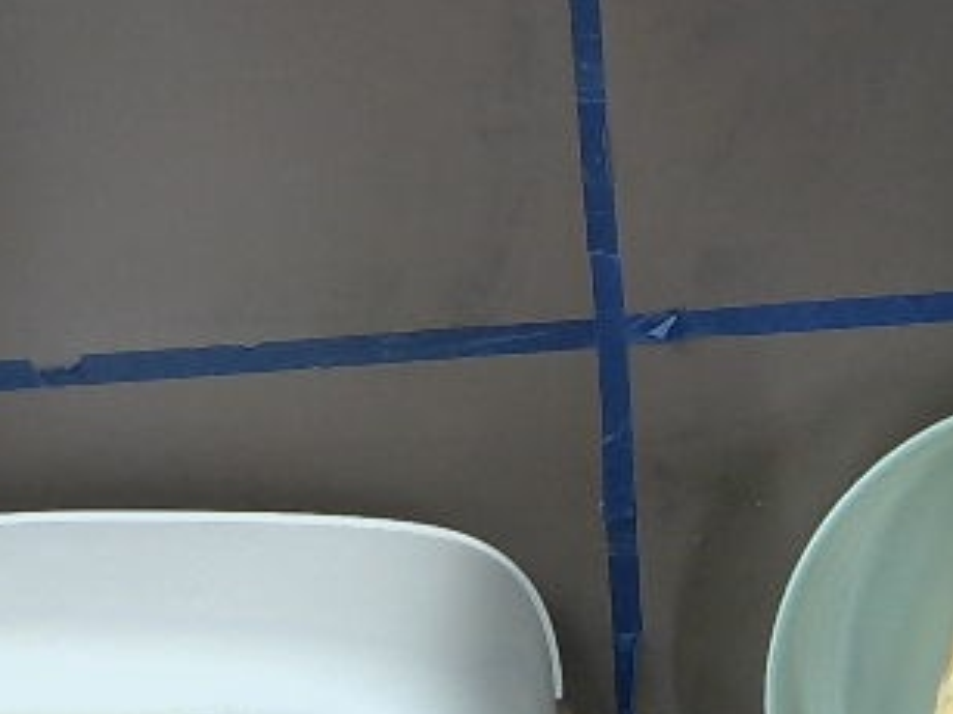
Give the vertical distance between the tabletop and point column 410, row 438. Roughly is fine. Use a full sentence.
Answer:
Point column 410, row 438 is 0.00 metres above the tabletop.
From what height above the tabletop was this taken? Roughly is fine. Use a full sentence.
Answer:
The camera is 0.48 metres above the tabletop.
